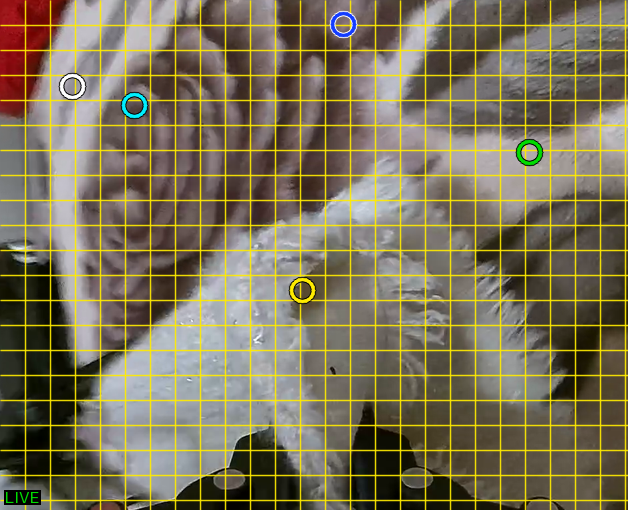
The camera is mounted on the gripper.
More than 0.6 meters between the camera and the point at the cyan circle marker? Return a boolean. False
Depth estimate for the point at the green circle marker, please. About 0.150 meters
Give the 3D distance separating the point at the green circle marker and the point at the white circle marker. About 0.619 meters
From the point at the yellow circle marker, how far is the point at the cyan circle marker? About 0.333 meters
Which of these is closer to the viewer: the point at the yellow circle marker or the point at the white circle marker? The point at the yellow circle marker
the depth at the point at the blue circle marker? About 0.204 meters
